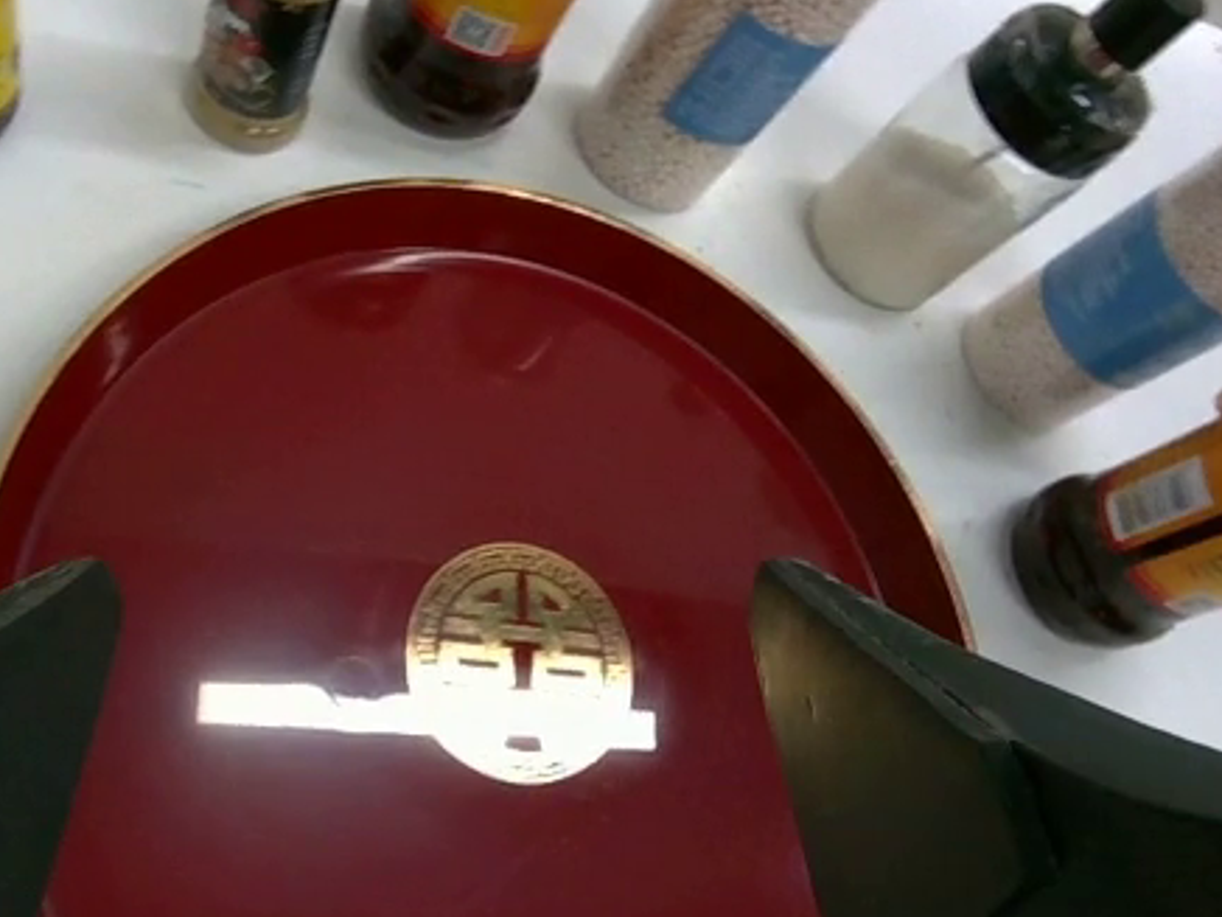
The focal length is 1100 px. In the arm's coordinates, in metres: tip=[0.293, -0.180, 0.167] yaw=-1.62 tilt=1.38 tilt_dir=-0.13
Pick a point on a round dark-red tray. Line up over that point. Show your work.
Round dark-red tray: pixel (433, 464)
Going straight down, the gripper lands at: (214, 787)
Offset right in the picture: about 0.055 m
Offset up in the picture: about 0.100 m
Picture right, in the arm's axes = (cos(yaw), sin(yaw)) = (cos(-1.62), sin(-1.62)) = (-0.049, -0.999)
Picture up, in the arm's axes = (-sin(yaw), cos(yaw)) = (0.999, -0.049)
Move = offset right * picture right + offset up * picture up = 0.055 * (-0.049, -0.999) + 0.100 * (0.999, -0.049) = (0.097, -0.060) m
Target = tip + move = (0.293, -0.180) + (0.097, -0.060) = (0.390, -0.240) m
Distance to move = sqrt(0.097^2 + (-0.060)^2) = 0.114 m
Lined up before the move (within 0.02 m)? 0.114 >= 0.02, so no
